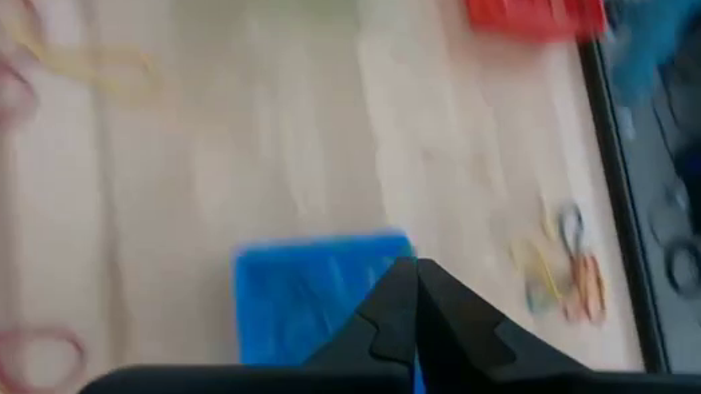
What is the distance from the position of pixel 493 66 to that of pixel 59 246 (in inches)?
15.55

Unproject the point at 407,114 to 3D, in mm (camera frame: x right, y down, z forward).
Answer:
(51, -73, 377)

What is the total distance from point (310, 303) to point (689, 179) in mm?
2579

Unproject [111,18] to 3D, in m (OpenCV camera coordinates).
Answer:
(-0.154, -0.116, 0.288)

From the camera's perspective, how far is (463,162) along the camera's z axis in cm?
39.5

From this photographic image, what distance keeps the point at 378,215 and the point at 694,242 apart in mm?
2497

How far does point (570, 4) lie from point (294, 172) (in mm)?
372

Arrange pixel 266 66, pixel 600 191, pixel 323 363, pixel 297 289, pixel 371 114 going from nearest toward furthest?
1. pixel 323 363
2. pixel 297 289
3. pixel 266 66
4. pixel 371 114
5. pixel 600 191

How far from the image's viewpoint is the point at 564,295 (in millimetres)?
420

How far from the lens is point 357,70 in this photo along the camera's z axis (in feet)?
1.19

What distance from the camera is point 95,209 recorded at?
0.870ft

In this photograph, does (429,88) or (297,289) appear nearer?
(297,289)

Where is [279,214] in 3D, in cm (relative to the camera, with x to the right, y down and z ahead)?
(-5.0, 1.2, 31.3)

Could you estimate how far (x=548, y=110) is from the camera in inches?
18.12

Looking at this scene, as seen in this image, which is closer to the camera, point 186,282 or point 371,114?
point 186,282

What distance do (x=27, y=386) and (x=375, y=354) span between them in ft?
0.85

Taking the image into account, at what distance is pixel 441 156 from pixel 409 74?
0.08 meters

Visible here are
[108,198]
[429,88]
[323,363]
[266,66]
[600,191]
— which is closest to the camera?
[323,363]

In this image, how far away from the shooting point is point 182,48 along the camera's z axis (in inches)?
11.95

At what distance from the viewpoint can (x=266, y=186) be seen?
31.2cm

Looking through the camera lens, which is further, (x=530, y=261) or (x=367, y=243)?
(x=530, y=261)

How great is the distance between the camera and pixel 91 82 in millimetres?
276

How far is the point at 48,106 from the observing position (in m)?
0.26
